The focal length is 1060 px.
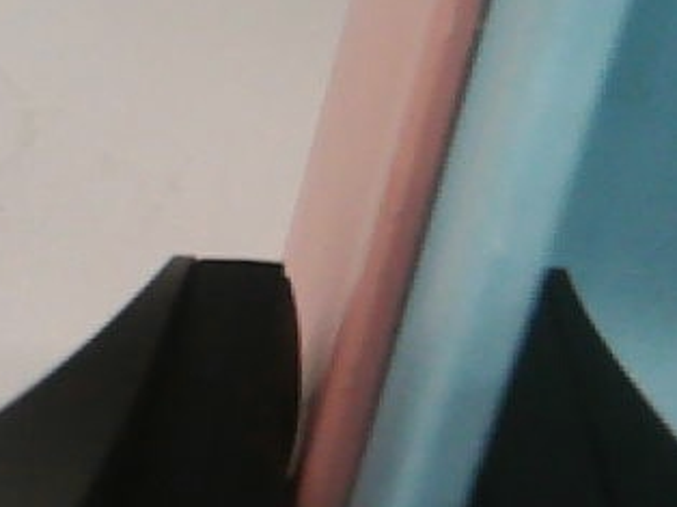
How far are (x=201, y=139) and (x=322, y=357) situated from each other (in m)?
0.192

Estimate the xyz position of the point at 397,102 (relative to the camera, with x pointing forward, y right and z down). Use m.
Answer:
(0.094, 0.005, -0.013)

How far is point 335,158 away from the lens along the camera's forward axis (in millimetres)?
181

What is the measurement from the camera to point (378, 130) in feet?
0.404

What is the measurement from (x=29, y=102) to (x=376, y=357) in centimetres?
21.0

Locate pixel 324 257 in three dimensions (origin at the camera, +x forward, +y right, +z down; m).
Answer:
(0.134, -0.002, 0.000)

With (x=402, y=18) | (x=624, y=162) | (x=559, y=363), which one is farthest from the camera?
(x=624, y=162)

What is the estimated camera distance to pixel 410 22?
0.106 m

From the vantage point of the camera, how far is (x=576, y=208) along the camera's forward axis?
19.9cm

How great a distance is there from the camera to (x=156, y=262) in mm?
304

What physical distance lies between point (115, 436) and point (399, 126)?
0.117 ft

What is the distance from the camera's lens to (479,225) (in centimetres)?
8.2

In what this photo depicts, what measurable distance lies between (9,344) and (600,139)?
18.0 centimetres

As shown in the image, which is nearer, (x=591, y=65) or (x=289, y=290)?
(x=591, y=65)

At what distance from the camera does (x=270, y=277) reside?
113 millimetres

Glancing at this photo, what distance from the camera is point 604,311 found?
0.660 ft

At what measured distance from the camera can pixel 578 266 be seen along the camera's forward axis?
199 millimetres

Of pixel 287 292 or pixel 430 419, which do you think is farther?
pixel 287 292

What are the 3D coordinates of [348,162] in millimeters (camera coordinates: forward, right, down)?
(155, 1, -13)

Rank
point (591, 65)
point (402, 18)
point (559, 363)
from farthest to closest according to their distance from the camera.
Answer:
point (402, 18)
point (559, 363)
point (591, 65)

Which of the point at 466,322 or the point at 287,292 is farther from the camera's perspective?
the point at 287,292

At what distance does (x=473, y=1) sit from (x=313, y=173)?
0.157m
